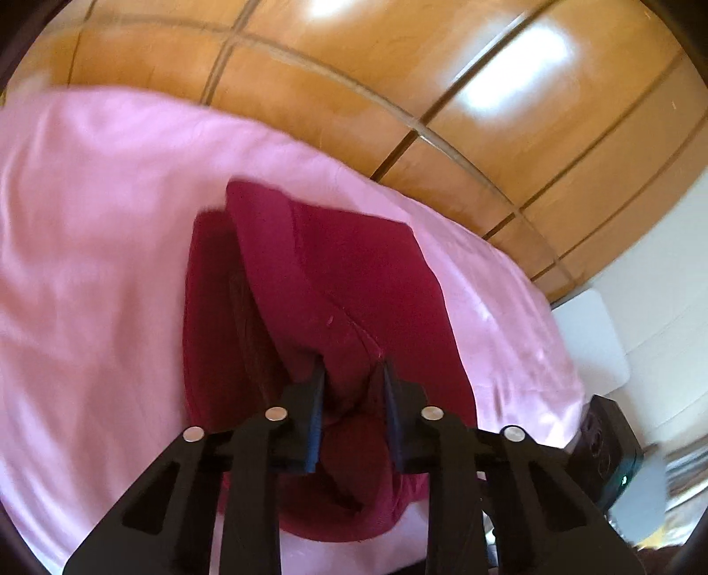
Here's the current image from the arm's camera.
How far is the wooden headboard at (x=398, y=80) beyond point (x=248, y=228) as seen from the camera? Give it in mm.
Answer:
188 millimeters.
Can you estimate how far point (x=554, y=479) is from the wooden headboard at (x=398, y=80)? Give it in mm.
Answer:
547 millimeters.
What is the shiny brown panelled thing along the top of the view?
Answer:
It looks like a wooden headboard.
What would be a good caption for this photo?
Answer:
A robotic gripper handles a crimson cloth on pink bedding.
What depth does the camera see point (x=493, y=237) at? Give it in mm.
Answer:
742 millimeters.
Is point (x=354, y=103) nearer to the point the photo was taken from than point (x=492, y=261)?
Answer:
Yes.
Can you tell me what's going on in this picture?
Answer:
A black two-jawed gripper is holding a dark red piece of cloth over a pink-covered surface, with shiny brown wooden panels behind it.
